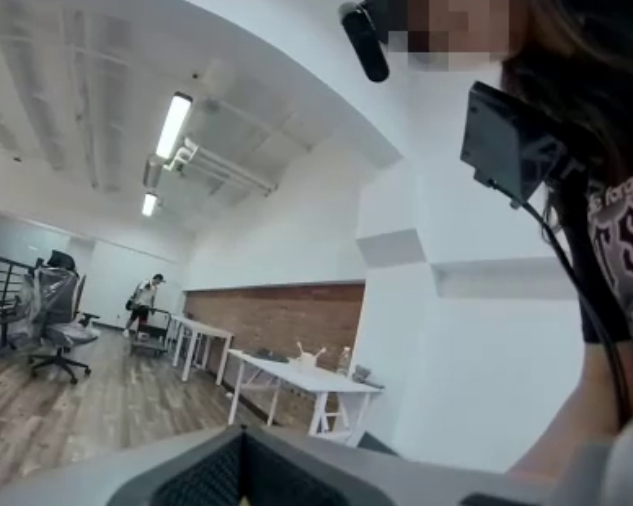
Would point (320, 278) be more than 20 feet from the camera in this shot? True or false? false
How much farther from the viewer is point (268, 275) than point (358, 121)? 4.3 feet
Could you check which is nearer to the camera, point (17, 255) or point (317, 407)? point (317, 407)
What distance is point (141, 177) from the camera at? 13.8 feet
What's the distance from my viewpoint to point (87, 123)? 8.7 feet
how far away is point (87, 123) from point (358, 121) 13.2 feet
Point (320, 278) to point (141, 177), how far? 14.7 feet
